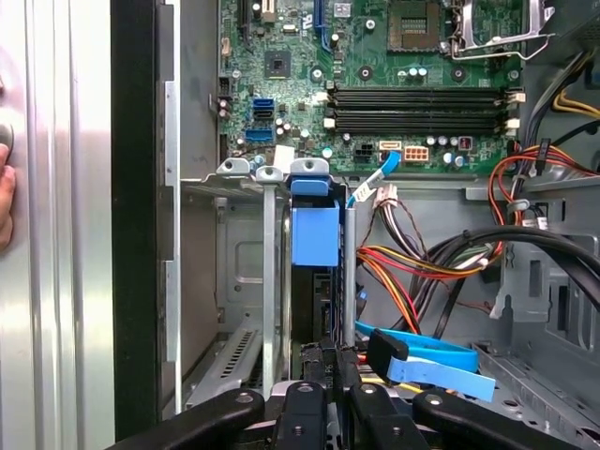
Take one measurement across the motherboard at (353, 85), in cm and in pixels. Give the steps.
True span: about 24.0 cm
Endpoints: (219, 85), (518, 87)
Apparent span = sqrt((518 - 219)^2 + (87 - 85)^2) = 299 px
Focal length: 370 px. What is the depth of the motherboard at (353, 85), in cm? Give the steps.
Depth = focal length * true span / apparent span = 370 * 24.0 / 299 = 29.7 cm
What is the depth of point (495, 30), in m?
0.300
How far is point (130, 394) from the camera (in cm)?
15.8
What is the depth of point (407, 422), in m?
0.090
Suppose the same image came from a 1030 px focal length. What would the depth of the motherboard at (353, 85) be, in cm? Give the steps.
Depth = focal length * true span / apparent span = 1030 * 24.0 / 299 = 82.7 cm
